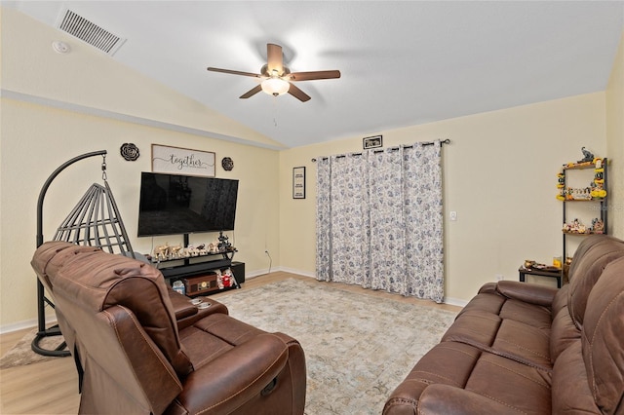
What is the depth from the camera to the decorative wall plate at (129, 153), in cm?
394.4
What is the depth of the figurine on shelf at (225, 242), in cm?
475.0
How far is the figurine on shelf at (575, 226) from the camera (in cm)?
291.0
